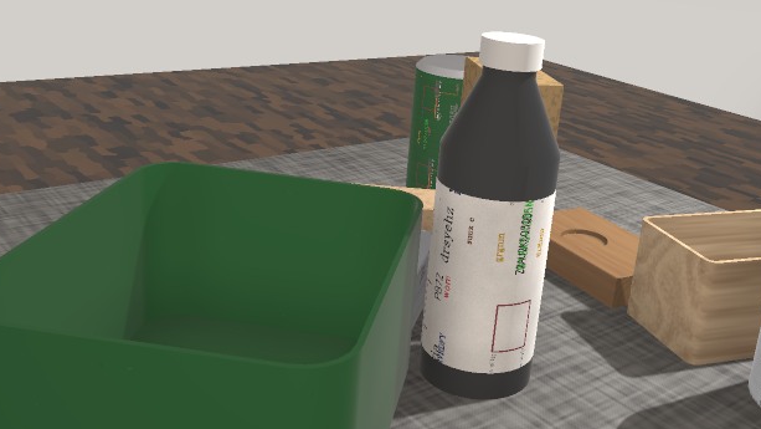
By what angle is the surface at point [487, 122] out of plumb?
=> about 25°
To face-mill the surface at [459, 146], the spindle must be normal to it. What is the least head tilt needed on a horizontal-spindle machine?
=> about 25°
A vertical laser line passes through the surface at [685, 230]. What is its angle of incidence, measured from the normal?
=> about 90°
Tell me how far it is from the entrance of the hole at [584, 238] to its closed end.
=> about 0.3 cm
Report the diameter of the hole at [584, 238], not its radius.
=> about 3.3 cm
